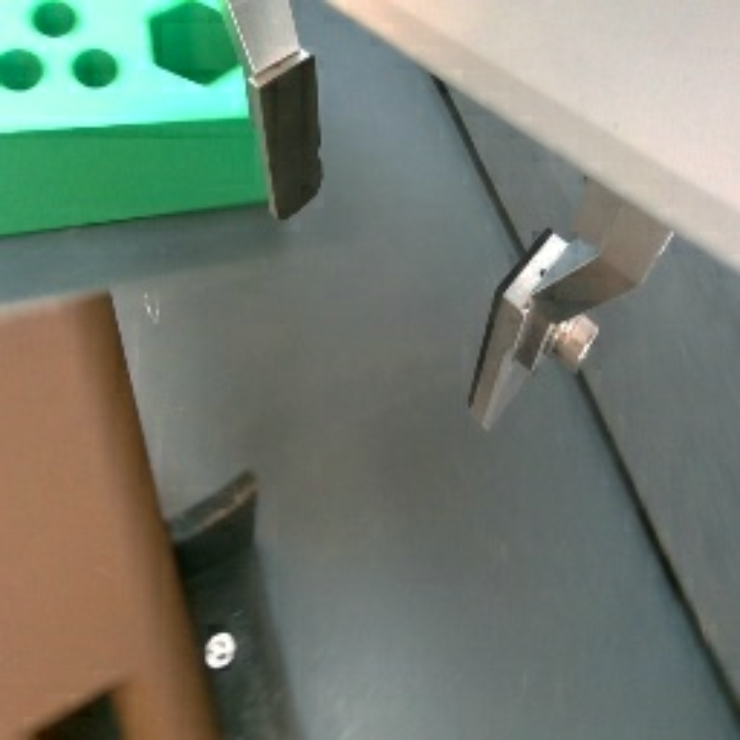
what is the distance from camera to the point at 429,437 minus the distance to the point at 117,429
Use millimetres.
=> 130 millimeters
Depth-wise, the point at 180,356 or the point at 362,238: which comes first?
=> the point at 180,356
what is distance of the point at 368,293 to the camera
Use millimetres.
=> 269 millimeters
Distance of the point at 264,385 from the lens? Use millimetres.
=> 233 millimeters
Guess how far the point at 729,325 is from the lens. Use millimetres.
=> 239 millimeters
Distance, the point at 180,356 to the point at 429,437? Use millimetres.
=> 134 millimeters
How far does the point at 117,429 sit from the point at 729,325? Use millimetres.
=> 289 millimeters
